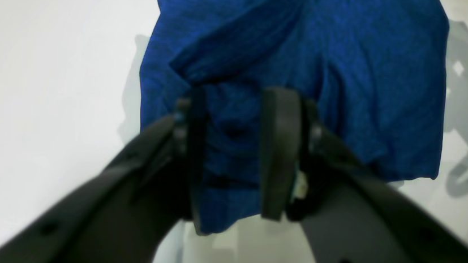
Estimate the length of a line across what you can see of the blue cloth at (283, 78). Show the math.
Real size: about 16.9 cm
Edge pixels: (140, 78), (445, 78)
Size in the image = 445 - 140 = 305 px
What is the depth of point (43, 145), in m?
0.15
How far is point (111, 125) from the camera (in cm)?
16.3
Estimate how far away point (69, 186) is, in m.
0.15
